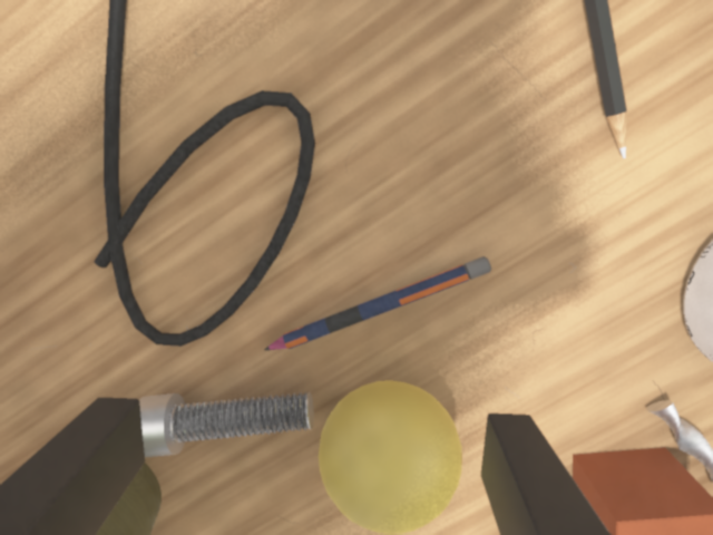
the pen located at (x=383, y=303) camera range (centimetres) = 20.1
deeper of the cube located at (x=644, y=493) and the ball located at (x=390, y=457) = cube
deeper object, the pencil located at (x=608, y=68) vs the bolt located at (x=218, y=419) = bolt
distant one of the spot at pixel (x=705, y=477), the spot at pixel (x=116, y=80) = spot at pixel (x=705, y=477)
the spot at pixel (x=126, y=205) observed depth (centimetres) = 19.8
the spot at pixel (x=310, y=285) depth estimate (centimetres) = 20.6
